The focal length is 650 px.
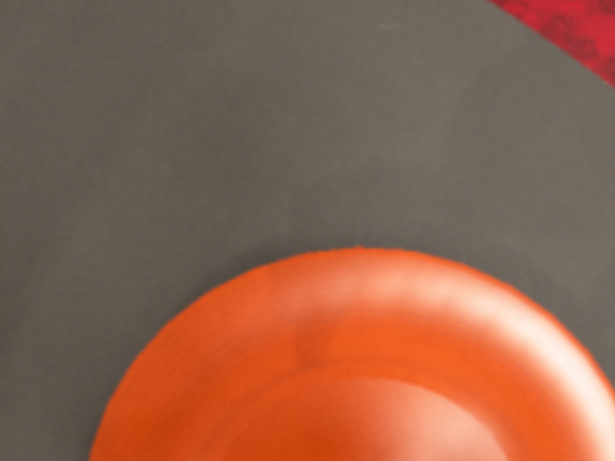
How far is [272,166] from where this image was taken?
0.846 ft

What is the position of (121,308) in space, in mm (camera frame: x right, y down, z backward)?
(-76, 30, -254)

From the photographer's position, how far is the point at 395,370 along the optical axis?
0.236 m

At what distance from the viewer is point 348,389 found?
0.237 metres

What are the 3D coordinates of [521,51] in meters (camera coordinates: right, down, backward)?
(0.088, -0.078, -0.257)

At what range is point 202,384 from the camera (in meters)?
0.235

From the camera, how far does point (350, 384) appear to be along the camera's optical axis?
23.8cm

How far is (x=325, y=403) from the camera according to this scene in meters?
0.237

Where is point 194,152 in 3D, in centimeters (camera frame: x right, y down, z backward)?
(-4.6, -3.3, -26.2)

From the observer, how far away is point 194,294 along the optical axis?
0.252 meters

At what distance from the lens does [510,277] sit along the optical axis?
24.3 cm

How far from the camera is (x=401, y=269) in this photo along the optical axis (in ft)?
0.760
